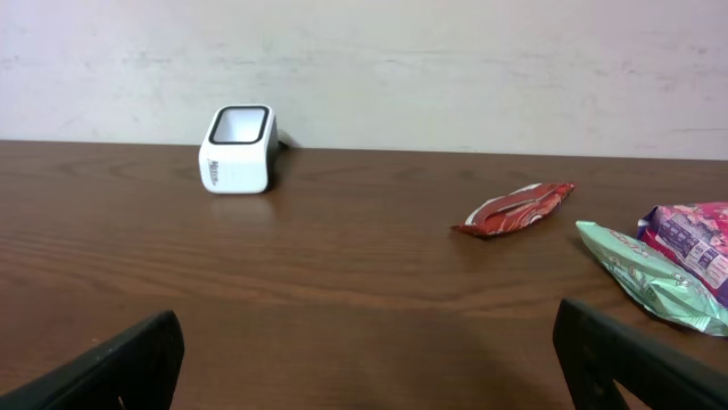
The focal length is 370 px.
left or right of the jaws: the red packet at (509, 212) For the red packet at (509, 212), it's right.
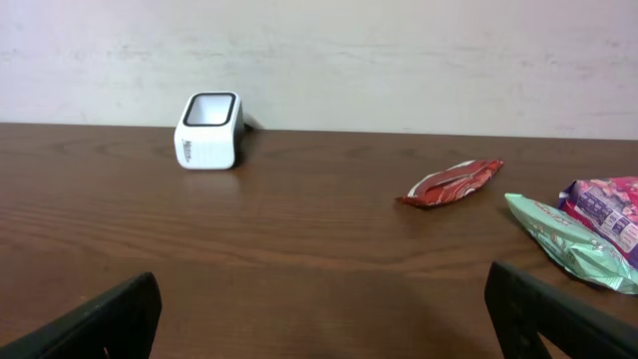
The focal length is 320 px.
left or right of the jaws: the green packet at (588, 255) For the green packet at (588, 255), it's right.
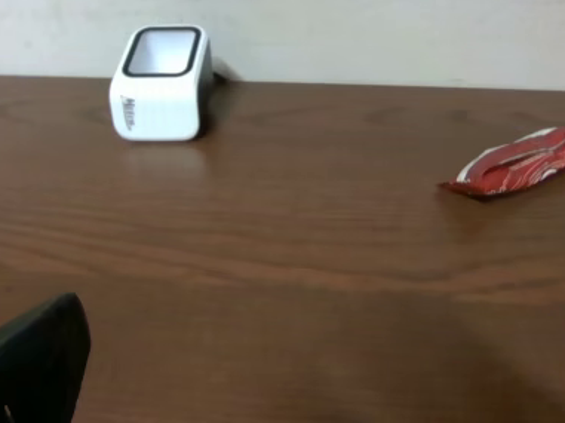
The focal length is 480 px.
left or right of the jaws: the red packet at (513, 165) For the red packet at (513, 165), it's right.
